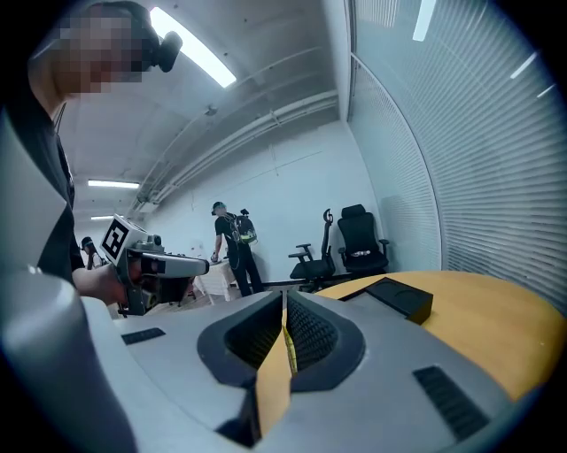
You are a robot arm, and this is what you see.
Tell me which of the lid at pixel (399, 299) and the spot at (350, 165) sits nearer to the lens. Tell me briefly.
The lid at pixel (399, 299) sits closer.

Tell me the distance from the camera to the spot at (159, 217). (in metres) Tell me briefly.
It's about 3.79 metres away.

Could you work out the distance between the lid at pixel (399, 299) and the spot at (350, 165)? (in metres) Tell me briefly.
Around 2.03 metres.

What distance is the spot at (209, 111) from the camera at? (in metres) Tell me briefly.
Maybe 1.31 metres.

